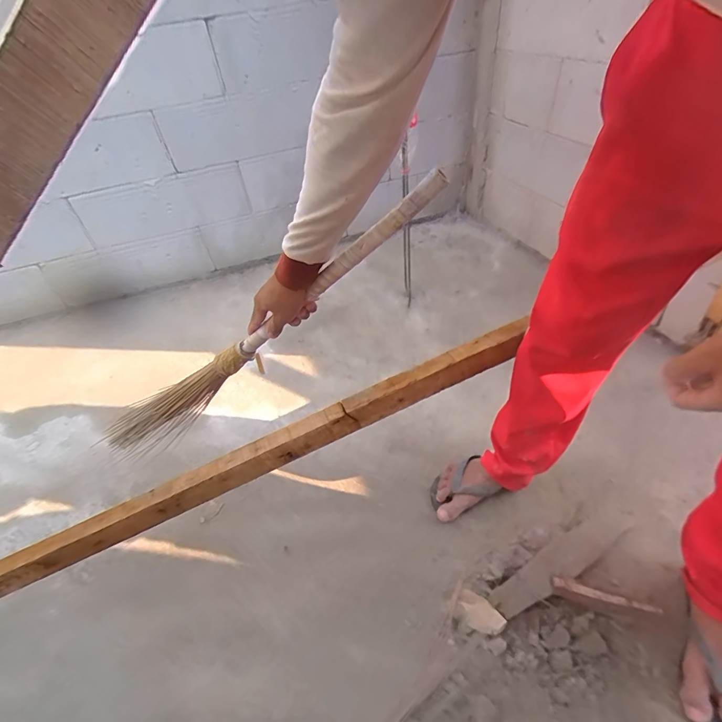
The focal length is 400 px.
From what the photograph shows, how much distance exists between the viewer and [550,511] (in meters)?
0.837

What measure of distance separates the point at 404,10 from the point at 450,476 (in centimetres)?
80.4

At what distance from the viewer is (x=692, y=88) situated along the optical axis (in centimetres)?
35.4

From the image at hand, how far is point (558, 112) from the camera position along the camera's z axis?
119.4 centimetres

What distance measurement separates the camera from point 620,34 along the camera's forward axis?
102.3 cm

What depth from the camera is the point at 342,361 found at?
4.103 ft

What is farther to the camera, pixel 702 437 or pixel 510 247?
pixel 510 247

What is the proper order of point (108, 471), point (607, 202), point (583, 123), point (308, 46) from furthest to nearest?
point (308, 46)
point (583, 123)
point (108, 471)
point (607, 202)

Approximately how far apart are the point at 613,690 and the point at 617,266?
65.4 centimetres

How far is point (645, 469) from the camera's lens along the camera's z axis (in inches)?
34.98

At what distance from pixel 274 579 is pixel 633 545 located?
71.1 cm

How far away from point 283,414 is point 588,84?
126.0cm

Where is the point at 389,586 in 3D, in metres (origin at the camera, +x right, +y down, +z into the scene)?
(0.055, 0.443, 0.780)

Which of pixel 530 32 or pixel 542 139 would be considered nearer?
pixel 530 32

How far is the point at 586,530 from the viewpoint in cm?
79.3

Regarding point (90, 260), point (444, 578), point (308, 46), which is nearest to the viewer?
point (444, 578)

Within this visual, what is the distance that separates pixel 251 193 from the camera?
150.5cm

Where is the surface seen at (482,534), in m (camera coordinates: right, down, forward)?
(0.246, 0.352, 0.803)

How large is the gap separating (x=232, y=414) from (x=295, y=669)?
619 mm

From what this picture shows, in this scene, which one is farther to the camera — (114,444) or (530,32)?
(530,32)

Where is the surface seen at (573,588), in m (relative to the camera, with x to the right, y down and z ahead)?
(0.377, 0.405, 0.706)

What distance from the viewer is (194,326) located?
1.536m

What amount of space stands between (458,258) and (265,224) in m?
0.783
